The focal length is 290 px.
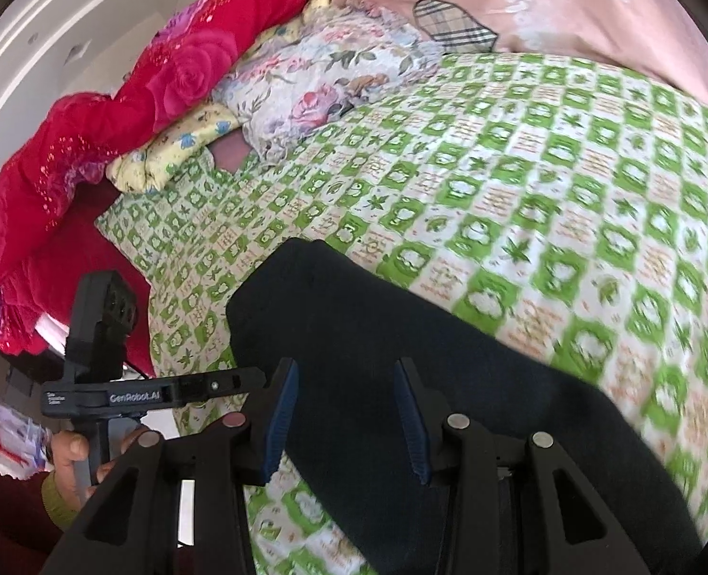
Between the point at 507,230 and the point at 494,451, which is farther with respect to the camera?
the point at 507,230

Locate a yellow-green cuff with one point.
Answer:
(57, 500)

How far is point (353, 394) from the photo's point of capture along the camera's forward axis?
18.8cm

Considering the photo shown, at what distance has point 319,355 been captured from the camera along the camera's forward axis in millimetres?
210

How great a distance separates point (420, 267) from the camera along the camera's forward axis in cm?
24.0

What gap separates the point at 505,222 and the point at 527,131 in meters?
0.136

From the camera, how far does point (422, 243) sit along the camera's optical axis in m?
0.252

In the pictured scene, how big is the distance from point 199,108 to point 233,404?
0.578 m

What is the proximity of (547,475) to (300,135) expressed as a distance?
547 mm

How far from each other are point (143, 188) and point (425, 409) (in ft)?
1.973

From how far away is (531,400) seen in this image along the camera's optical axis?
132 mm

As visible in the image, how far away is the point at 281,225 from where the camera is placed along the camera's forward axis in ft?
1.232

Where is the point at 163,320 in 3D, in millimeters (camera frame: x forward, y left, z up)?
(383, 295, -51)

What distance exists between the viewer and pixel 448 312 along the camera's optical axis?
0.187m

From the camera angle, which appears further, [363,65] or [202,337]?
[363,65]

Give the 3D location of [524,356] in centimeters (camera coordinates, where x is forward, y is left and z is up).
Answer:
(14.8, -10.0, -4.0)

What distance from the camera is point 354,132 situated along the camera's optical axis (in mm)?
408

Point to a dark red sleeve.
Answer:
(5, 524)

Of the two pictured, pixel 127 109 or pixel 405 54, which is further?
pixel 405 54
